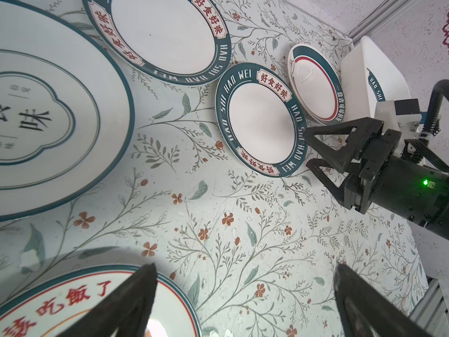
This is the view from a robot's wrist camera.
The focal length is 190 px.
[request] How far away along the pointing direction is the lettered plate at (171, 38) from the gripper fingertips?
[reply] 0.239 meters
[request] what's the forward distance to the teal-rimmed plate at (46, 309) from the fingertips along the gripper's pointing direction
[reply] 0.019 meters
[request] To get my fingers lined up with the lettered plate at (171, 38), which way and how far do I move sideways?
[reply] Left: 0.102 meters
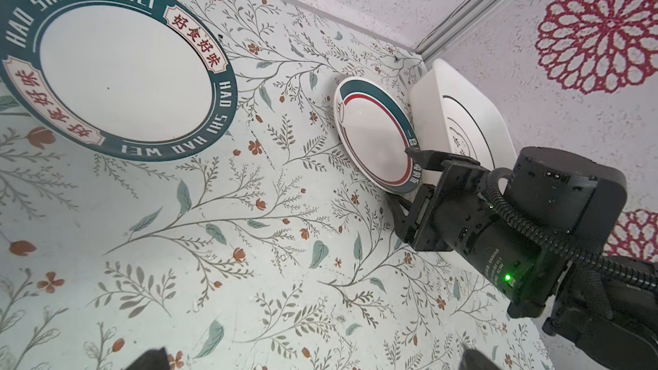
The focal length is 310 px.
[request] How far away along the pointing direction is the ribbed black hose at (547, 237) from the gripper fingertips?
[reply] 0.117 meters
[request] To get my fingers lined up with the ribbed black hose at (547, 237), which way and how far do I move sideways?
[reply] Right: 0.163 meters
